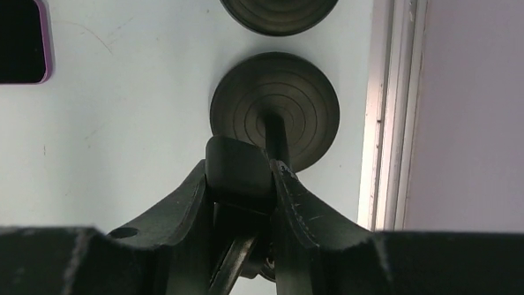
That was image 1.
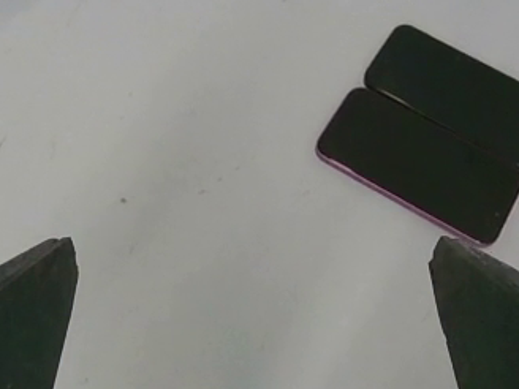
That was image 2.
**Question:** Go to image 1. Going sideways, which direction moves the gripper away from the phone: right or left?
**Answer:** right

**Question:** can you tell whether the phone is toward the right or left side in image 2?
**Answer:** right

